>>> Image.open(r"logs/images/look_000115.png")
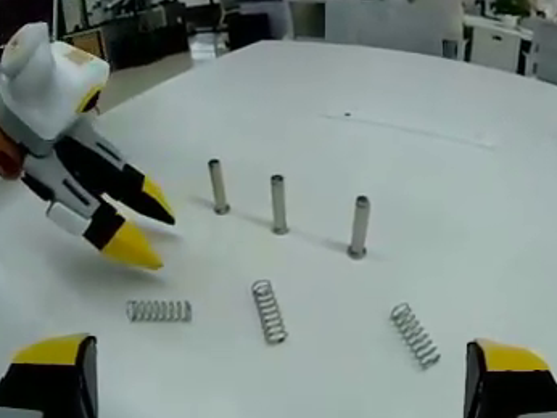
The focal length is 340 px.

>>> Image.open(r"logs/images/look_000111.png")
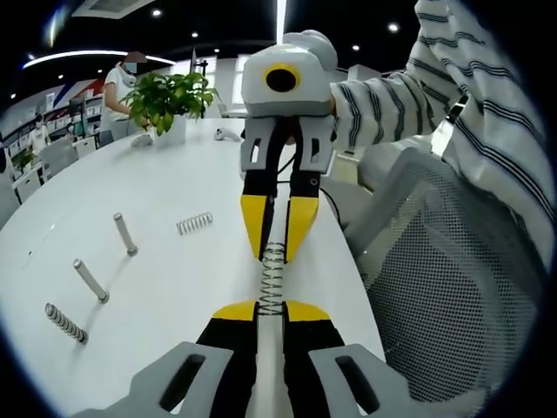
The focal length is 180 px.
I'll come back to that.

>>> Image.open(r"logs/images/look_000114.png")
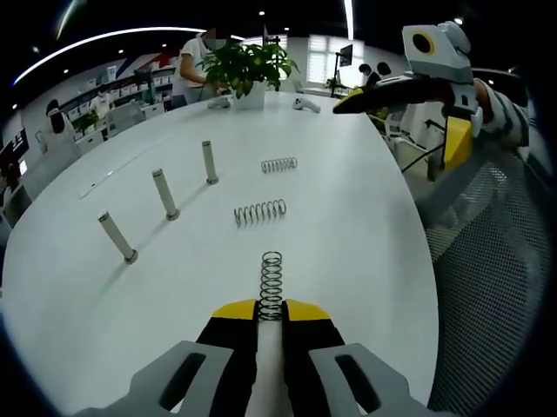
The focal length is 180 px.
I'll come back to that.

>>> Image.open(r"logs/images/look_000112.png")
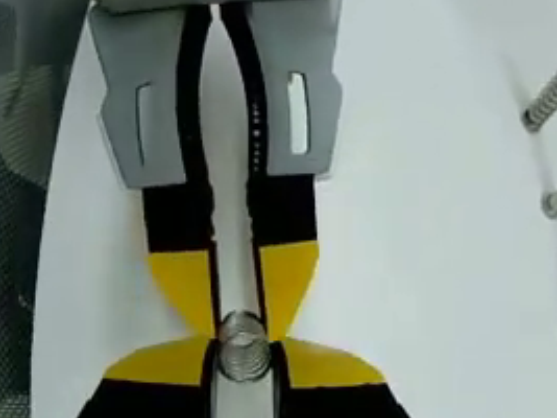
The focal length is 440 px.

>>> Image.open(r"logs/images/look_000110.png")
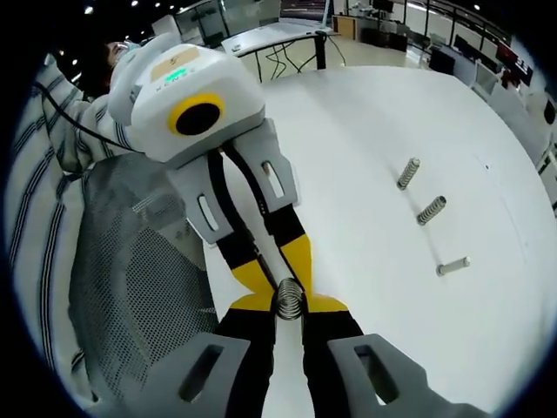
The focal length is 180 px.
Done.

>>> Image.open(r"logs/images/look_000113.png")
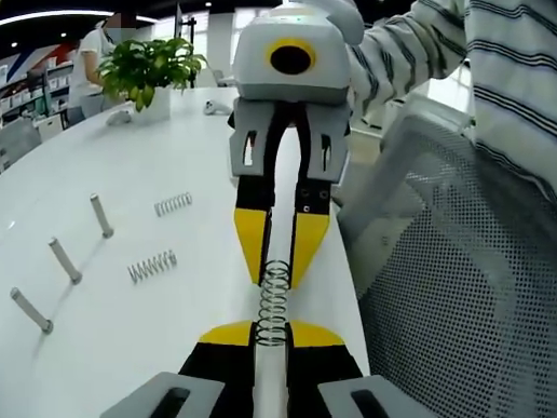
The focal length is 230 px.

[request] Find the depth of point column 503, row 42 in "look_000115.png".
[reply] Its depth is about 209.4 cm.
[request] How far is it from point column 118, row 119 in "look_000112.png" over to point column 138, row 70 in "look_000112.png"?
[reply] It's about 1.8 cm.
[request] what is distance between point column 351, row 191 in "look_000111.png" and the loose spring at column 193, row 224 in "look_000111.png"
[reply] About 104.0 cm, straight-line.
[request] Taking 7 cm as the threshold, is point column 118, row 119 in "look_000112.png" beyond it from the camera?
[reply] yep
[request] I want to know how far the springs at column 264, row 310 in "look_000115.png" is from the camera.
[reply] 25.1 cm or so.
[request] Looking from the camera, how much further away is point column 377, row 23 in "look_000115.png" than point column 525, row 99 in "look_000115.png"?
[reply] Around 44.4 cm, I think.
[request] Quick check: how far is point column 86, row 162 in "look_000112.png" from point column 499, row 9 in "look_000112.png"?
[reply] The distance is about 32.2 cm.
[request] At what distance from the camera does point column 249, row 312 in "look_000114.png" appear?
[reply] Somewhere near 8.7 cm.
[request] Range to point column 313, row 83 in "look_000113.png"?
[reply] The camera is 12.7 cm from point column 313, row 83 in "look_000113.png".
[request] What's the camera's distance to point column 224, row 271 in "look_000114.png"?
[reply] It's roughly 14.0 cm from the lens.
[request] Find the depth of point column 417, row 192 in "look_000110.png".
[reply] I'd say 22.4 cm.
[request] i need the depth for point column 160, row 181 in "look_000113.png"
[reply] Somewhere near 34.3 cm.
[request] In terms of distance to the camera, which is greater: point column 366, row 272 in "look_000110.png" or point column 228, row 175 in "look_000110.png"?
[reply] Point column 228, row 175 in "look_000110.png", I'd say.
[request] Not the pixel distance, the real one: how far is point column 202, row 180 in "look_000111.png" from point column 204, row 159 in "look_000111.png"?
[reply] Around 15.4 cm.
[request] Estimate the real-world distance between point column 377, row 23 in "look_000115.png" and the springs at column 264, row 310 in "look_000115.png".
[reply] ~118.1 cm
